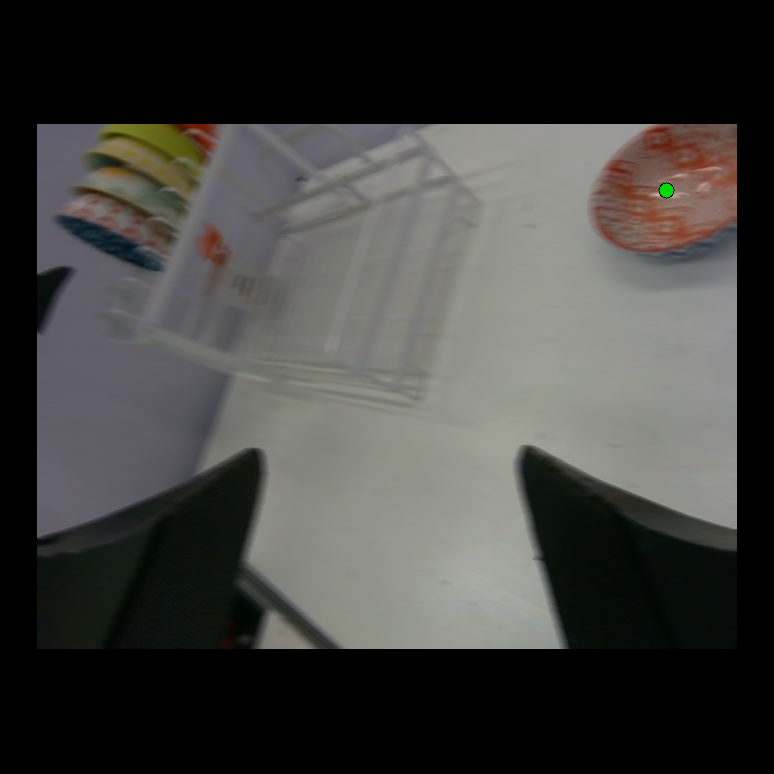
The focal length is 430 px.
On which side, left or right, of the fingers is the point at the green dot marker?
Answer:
right
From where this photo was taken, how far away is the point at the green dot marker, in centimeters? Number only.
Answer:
35.7
